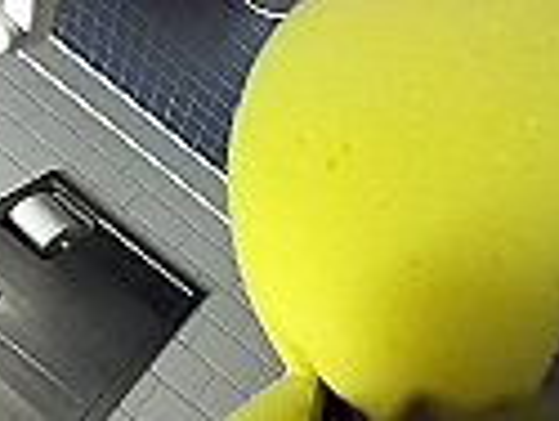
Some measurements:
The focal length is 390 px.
[INFO] depth diff the spot at pixel (216, 172) - the spot at pixel (181, 29): 8 inches
